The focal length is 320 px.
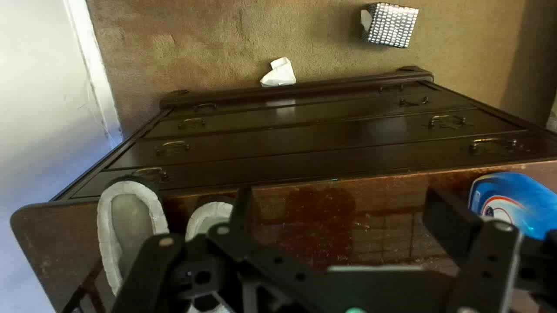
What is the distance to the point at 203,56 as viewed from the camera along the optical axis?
106.1cm

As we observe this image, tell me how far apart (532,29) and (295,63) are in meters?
0.797

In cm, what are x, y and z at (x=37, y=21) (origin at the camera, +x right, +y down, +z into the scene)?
(-63.2, -35.8, 82.9)

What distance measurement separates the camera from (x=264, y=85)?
1.083 metres

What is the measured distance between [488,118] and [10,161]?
3.435 ft

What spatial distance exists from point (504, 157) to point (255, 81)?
0.802 m

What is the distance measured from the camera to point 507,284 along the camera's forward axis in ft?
0.268

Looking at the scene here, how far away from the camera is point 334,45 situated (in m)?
1.069

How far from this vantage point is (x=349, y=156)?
0.528 m

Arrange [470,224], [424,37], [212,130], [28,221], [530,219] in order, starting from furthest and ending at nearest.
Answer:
[424,37] → [212,130] → [28,221] → [530,219] → [470,224]

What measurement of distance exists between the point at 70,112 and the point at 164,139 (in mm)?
428

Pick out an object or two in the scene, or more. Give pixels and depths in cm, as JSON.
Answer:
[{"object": "dark dresser", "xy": [322, 151], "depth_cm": 55.6}]

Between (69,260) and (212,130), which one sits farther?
(212,130)

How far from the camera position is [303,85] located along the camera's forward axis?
103.3cm

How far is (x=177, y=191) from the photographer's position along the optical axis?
45.7 cm

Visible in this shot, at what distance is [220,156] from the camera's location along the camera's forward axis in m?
0.579

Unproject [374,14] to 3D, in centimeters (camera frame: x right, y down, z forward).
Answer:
(28.8, -44.9, 99.0)

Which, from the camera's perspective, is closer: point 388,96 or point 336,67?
point 388,96
